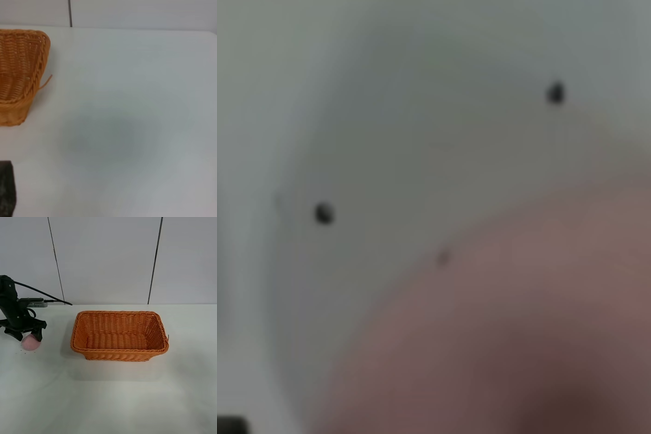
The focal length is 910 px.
camera range to the spot at (607, 80):
5 in
the spot at (579, 164) distance to camera:
5 in
the spot at (362, 17) distance from lens:
5 in
the spot at (535, 140) z distance from camera:
5 in
the spot at (283, 383) distance from viewpoint:
6 in
